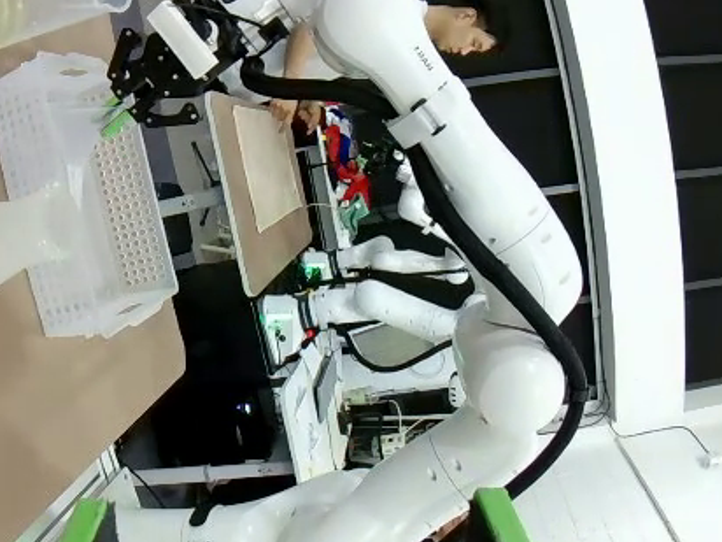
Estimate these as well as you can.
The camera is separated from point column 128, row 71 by 2.0 ft.
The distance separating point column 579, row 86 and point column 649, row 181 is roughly 2.9 ft.
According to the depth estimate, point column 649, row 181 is 14.9 ft from the camera.
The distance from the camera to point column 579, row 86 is 14.9 ft.
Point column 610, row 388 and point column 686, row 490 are 4.3 ft apart.
